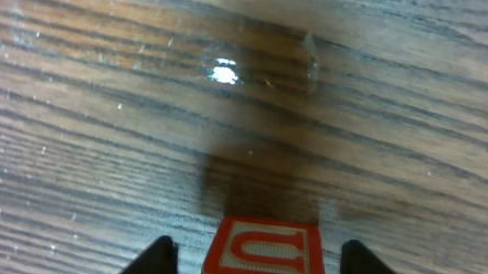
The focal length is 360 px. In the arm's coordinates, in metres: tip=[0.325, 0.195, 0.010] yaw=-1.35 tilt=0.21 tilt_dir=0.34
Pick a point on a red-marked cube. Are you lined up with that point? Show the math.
Red-marked cube: at (265, 254)
Where the gripper would land: (267, 257)
Offset right in the picture: about -0.001 m
Offset up in the picture: about 0.002 m
Picture right, in the arm's axes = (cos(yaw), sin(yaw)) = (cos(-1.35), sin(-1.35)) = (0.219, -0.976)
Picture up, in the arm's axes = (-sin(yaw), cos(yaw)) = (0.976, 0.219)
Move = offset right * picture right + offset up * picture up = -0.001 * (0.219, -0.976) + 0.002 * (0.976, 0.219) = (0.002, 0.001) m
Target = tip + move = (0.325, 0.195) + (0.002, 0.001) = (0.327, 0.196) m
Distance to move = sqrt(0.002^2 + 0.001^2) = 0.002 m
Lined up (within 0.02 m)? 0.002 < 0.02, so yes
